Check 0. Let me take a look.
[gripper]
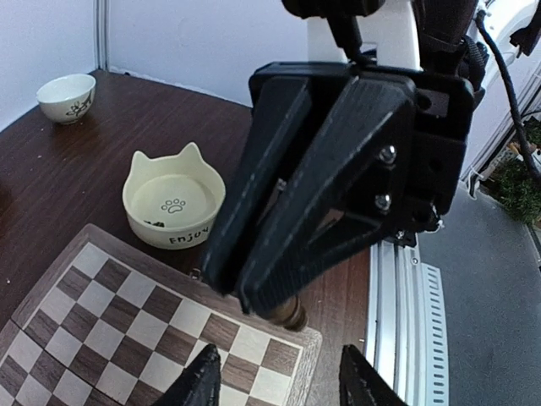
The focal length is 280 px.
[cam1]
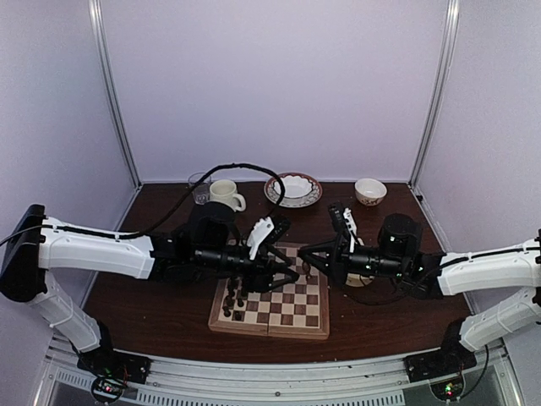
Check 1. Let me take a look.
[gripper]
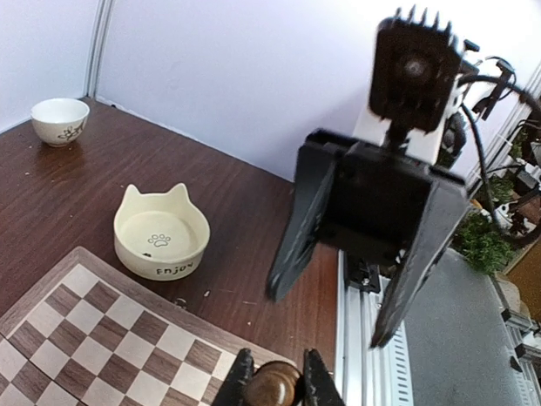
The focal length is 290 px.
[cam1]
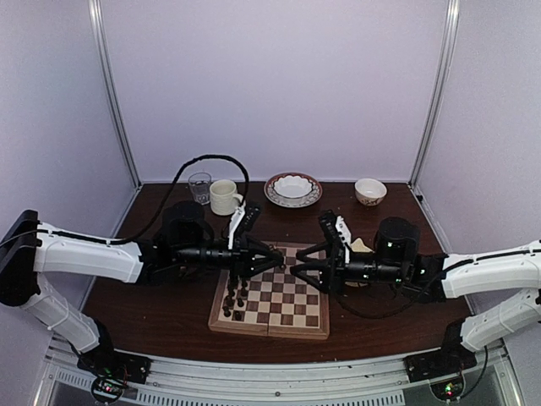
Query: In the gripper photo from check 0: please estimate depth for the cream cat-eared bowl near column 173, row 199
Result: 0.350 m.
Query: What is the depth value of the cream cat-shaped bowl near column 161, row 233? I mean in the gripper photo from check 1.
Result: 0.385 m.
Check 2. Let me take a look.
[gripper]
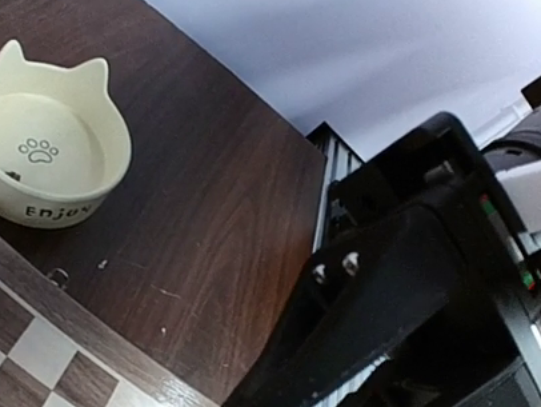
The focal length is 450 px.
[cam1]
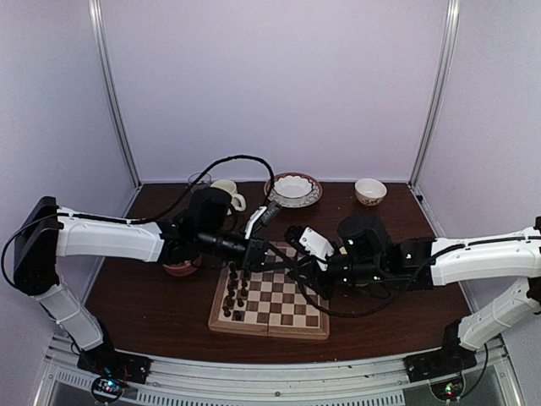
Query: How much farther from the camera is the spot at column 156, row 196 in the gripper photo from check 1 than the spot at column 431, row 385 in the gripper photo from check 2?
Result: 0.285 m.
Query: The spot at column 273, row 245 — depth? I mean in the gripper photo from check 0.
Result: 0.070 m.
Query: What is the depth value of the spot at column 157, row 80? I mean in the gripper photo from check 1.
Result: 0.656 m.
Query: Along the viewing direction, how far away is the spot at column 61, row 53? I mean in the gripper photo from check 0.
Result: 0.459 m.
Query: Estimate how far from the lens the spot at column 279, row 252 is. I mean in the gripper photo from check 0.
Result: 0.069 m.
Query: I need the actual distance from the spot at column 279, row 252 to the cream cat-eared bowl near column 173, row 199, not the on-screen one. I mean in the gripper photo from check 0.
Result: 0.312 m.
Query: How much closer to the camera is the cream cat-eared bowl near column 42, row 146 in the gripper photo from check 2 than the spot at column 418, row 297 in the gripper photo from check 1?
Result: 0.186 m.
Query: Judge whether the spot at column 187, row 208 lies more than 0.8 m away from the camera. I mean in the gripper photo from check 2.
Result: Nope.
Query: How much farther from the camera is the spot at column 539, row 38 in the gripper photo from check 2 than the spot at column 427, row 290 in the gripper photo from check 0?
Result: 0.169 m.
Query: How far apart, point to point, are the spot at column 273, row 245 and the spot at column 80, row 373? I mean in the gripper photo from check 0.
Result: 0.240 m.
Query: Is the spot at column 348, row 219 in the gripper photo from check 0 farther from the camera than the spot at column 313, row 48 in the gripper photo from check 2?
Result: Nope.
